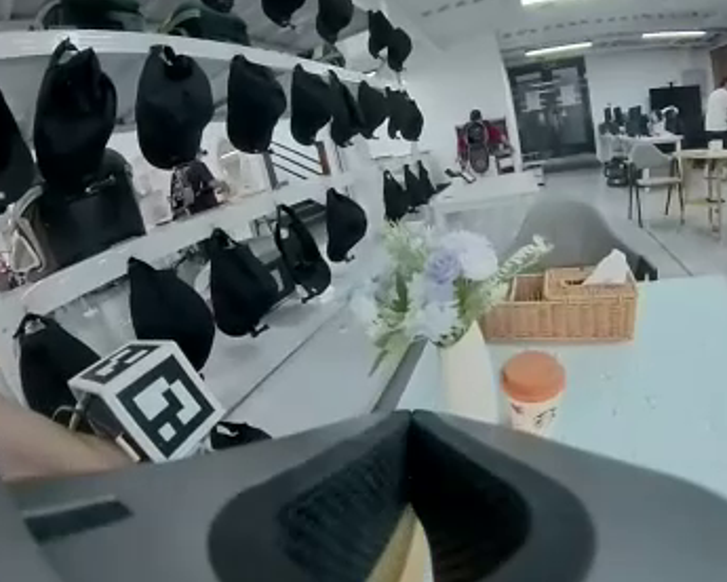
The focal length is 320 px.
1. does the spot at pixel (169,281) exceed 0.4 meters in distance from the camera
yep
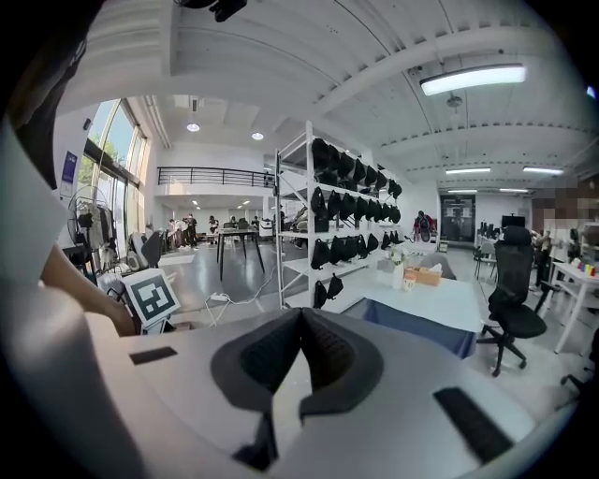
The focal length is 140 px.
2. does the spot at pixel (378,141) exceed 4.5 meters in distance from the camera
nope
